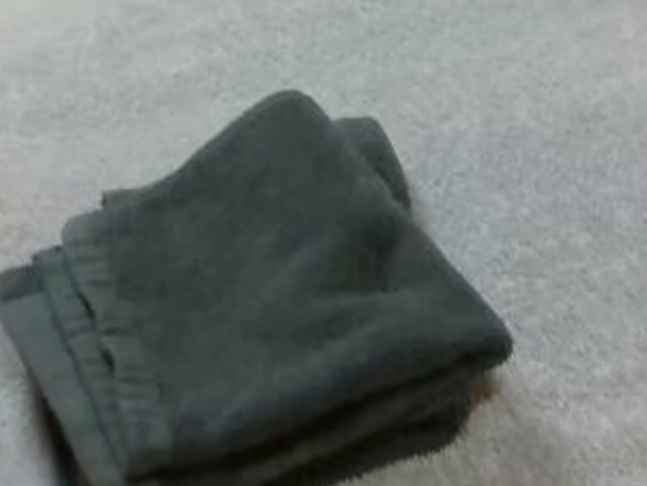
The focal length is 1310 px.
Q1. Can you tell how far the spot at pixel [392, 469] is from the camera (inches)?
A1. 18.0 inches from the camera.

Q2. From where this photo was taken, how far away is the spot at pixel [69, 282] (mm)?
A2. About 501 millimetres.

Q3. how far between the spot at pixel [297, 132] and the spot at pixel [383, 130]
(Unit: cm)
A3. They're about 7.3 centimetres apart.

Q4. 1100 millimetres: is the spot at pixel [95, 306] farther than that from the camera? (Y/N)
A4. N.

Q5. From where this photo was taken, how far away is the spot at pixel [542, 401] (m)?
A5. It's 0.464 metres away.

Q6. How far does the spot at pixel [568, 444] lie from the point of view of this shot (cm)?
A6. About 44.9 centimetres from the camera.

